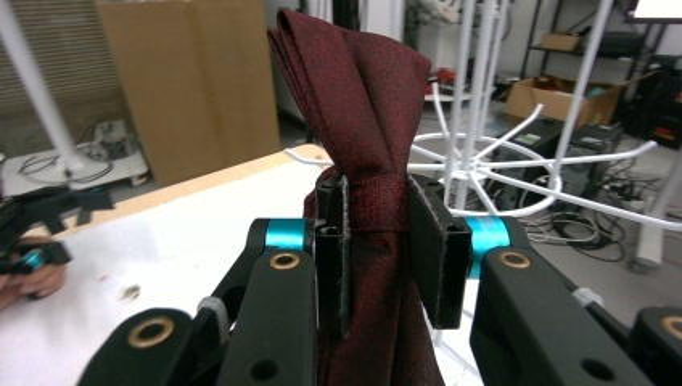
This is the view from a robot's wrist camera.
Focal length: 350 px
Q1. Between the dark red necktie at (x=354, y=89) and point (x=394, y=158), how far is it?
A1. 2.5 cm

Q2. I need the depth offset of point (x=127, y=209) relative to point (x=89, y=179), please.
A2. -125.6 cm

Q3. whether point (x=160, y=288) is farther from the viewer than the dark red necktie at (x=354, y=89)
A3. Yep

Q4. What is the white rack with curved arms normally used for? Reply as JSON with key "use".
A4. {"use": "hanging or holding items"}

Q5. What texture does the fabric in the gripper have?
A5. It has a fine, dark speckled texture.

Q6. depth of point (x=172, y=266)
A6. 43.7 cm

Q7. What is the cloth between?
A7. The cloth is between the two black jaws of the gripper.

